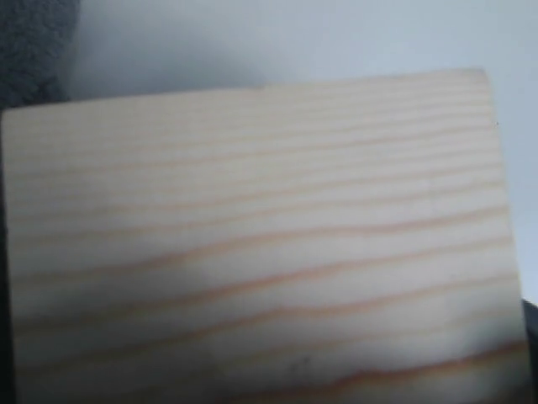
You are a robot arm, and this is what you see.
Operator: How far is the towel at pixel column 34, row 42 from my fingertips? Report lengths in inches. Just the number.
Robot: 3.8
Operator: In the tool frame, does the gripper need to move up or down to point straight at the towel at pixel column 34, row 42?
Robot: up
